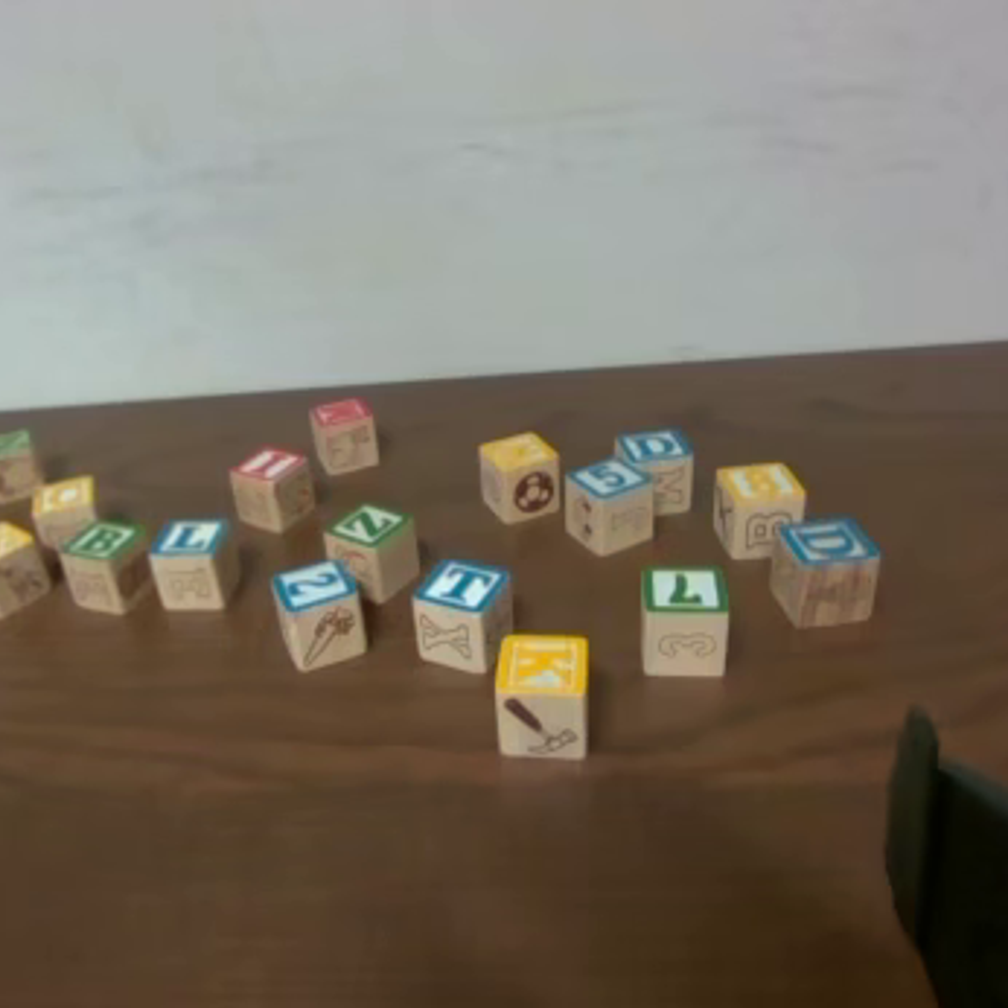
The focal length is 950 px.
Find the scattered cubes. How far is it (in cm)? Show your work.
Position in the image: (461, 610)
Endpoints: (463, 560), (463, 668)
Apparent size = 668 − 560 = 108 px
Actual size ≈ 4.2 cm
Distance from the camera = focal length × actual size / apparent size = 950 × 4.2 / 108 = 36.9 cm
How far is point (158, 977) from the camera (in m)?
0.273
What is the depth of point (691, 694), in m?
0.345
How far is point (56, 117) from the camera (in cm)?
55.8
